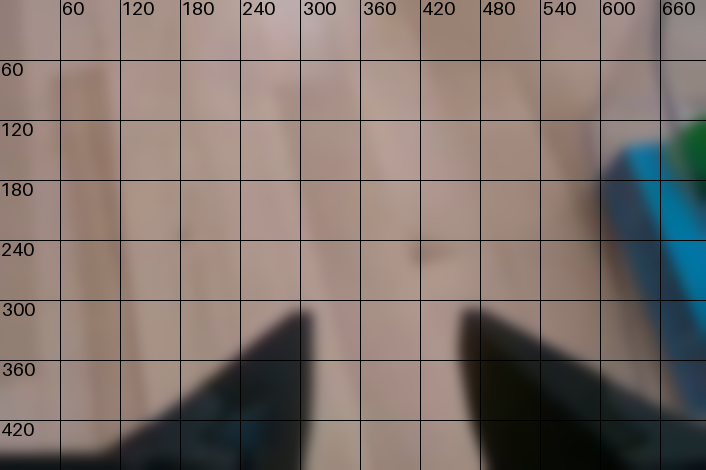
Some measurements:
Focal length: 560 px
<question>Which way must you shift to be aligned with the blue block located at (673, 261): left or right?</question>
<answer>Looks like right.</answer>
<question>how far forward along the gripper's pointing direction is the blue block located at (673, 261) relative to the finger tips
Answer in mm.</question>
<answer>138 millimeters or so.</answer>
